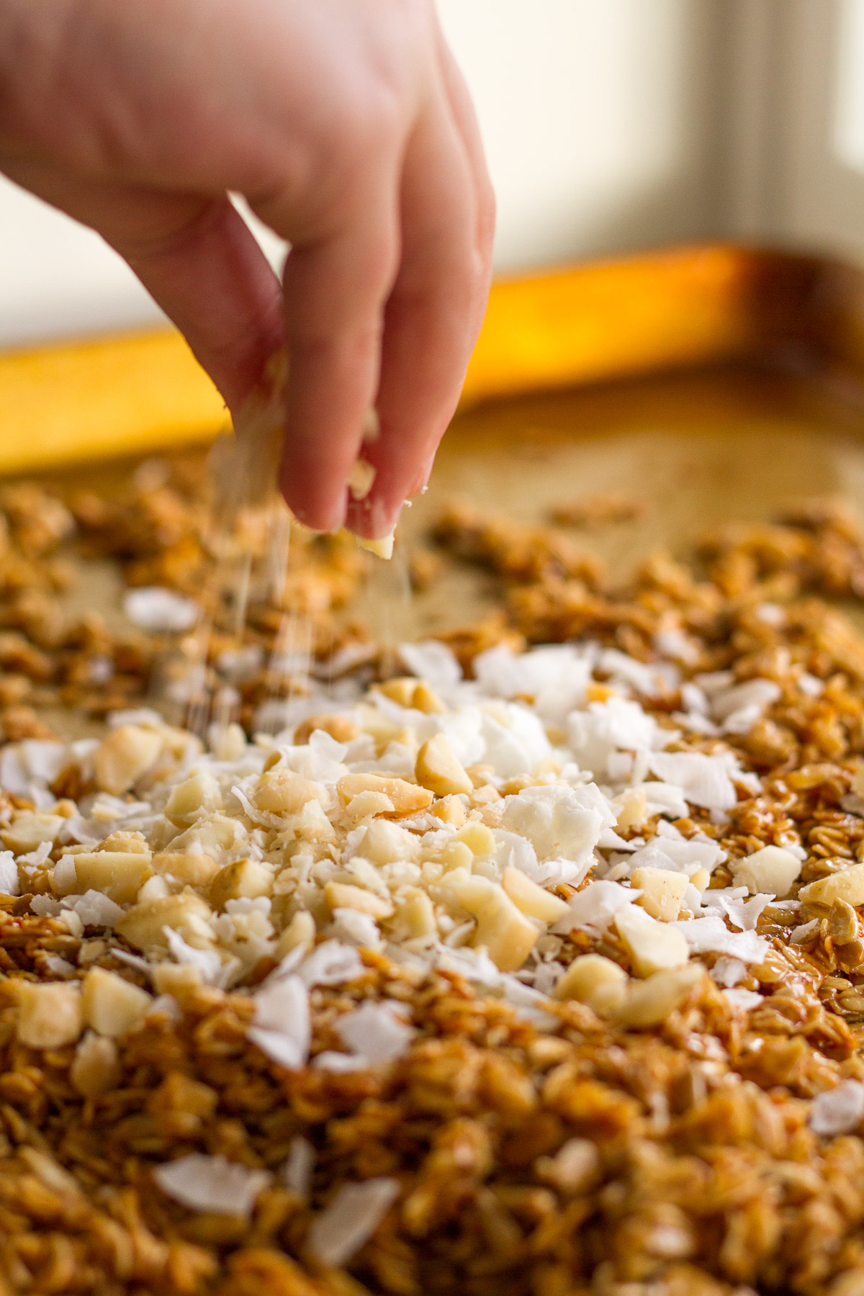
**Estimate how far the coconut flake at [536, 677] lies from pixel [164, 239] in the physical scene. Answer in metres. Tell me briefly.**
Straight-line distance, pixel [164, 239] to the coconut flake at [536, 677]: 0.106 metres.

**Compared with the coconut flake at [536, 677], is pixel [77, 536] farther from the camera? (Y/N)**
Y

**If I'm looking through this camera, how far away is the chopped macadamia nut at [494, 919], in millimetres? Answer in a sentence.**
The range from the camera to the chopped macadamia nut at [494, 919] is 226 millimetres.

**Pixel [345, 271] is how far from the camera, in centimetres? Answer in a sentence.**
Along the camera's viewing axis, pixel [345, 271] is 20.5 centimetres out.

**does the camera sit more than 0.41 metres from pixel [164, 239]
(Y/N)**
N

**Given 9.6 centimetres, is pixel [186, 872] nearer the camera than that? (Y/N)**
N

